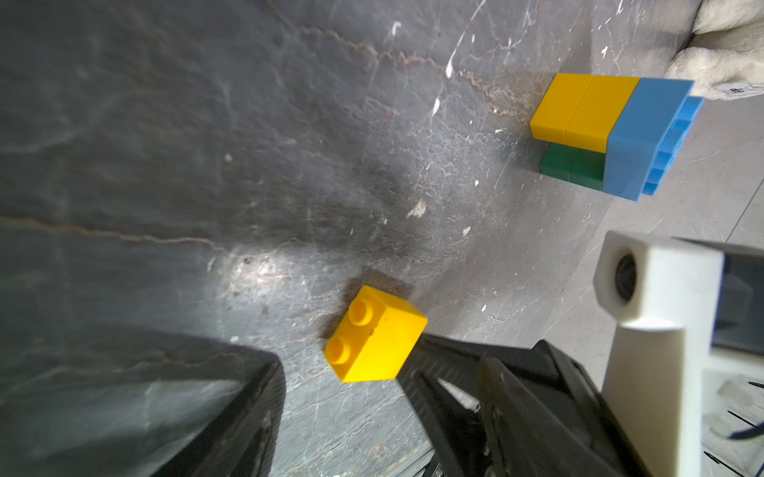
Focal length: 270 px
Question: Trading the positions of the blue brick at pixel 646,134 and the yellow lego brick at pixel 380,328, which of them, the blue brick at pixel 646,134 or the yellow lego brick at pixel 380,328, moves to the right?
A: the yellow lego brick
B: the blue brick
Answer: A

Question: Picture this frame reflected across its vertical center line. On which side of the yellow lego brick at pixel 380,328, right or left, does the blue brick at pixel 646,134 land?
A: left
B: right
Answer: A

